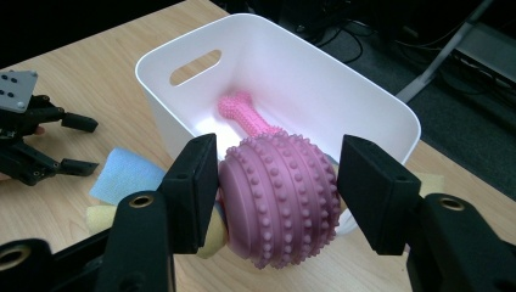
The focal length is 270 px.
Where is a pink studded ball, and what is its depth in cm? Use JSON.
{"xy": [280, 197], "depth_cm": 9.2}
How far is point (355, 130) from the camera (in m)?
0.326
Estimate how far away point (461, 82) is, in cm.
160.8
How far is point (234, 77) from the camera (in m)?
0.403
